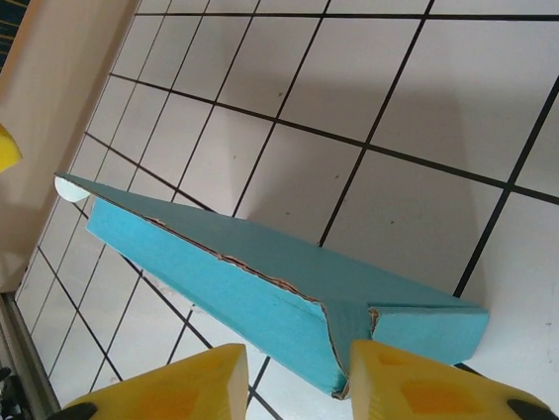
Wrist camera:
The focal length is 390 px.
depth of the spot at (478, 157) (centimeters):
22.8
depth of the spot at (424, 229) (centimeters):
23.8
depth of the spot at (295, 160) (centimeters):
32.2
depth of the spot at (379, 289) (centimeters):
16.7
